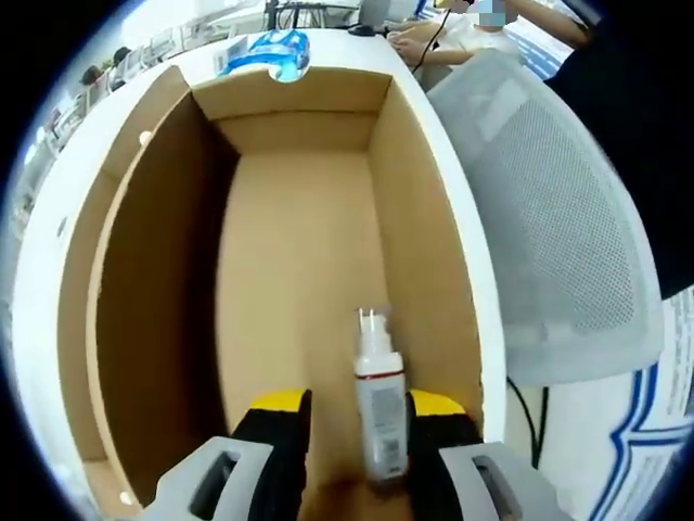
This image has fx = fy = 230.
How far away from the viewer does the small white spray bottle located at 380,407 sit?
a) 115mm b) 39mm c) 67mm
a) 115mm
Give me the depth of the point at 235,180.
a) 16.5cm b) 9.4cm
a) 16.5cm
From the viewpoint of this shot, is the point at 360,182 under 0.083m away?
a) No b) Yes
a) No
